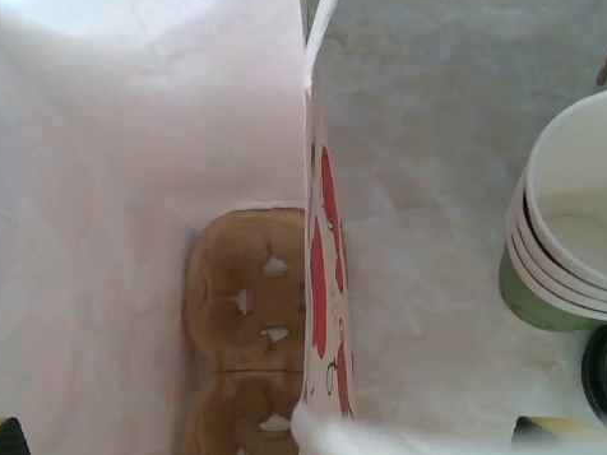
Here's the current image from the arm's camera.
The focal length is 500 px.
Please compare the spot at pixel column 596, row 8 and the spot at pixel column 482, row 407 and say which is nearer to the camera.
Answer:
spot at pixel column 482, row 407
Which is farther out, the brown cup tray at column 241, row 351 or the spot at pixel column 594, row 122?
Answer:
brown cup tray at column 241, row 351
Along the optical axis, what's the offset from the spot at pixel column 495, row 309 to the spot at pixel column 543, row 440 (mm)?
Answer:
-260
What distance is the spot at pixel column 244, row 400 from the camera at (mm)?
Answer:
326
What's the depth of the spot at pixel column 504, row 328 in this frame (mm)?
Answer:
338
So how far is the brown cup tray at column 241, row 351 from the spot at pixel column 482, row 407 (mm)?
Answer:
160
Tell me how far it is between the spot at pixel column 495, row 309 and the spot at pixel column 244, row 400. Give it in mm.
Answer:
179
